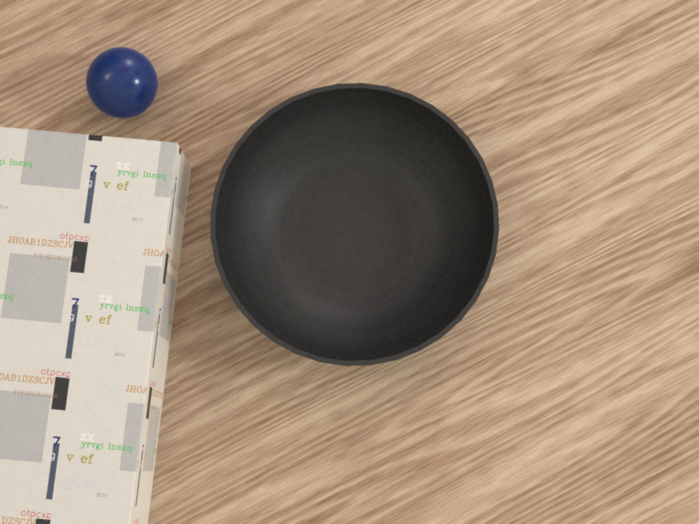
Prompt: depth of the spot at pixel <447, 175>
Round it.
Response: approx. 71 centimetres

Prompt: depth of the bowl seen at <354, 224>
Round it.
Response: approx. 72 centimetres

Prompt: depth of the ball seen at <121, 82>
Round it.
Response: approx. 69 centimetres

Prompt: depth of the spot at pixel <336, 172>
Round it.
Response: approx. 72 centimetres

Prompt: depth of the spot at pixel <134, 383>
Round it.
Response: approx. 65 centimetres

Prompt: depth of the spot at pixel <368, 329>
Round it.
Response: approx. 70 centimetres

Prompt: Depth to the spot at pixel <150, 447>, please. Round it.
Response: approx. 68 centimetres

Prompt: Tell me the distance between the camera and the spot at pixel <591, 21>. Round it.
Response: approx. 74 centimetres

